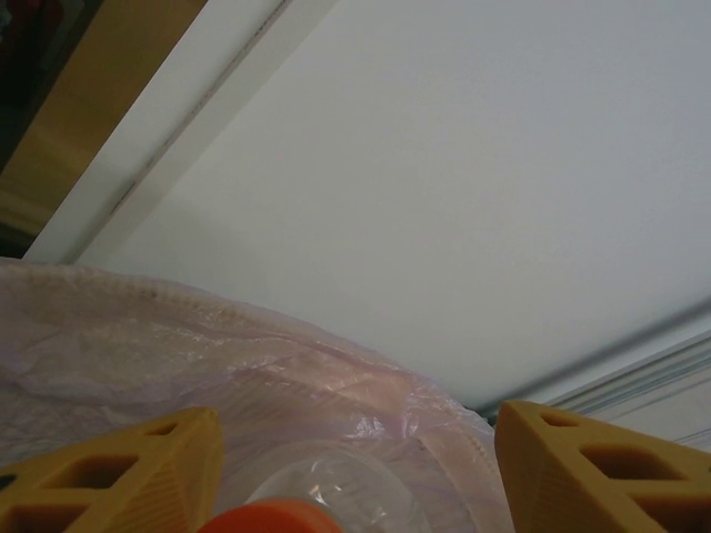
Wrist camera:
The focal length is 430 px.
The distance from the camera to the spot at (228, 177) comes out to 39.8 centimetres.
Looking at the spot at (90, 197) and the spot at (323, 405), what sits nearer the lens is the spot at (323, 405).
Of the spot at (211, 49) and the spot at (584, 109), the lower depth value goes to the spot at (211, 49).
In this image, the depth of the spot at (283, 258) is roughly 49.6 centimetres.
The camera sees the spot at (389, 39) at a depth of 33.0 centimetres.
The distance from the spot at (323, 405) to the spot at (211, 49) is 26.9 centimetres.
